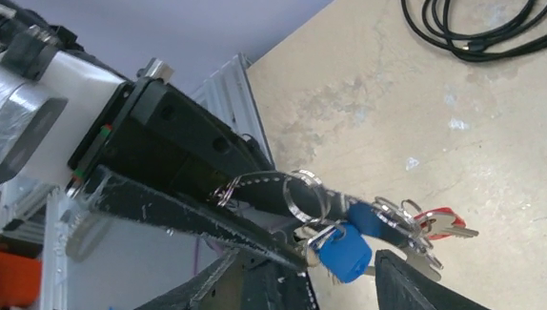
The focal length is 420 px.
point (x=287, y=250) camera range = 233 millimeters
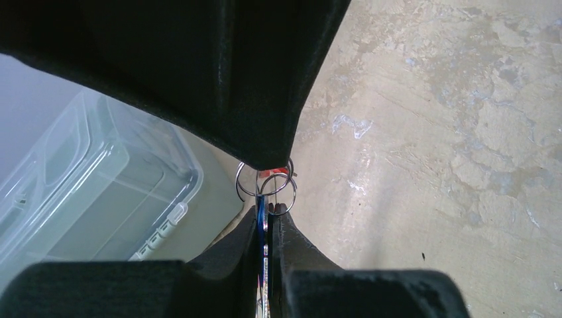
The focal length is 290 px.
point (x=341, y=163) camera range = 377 millimeters
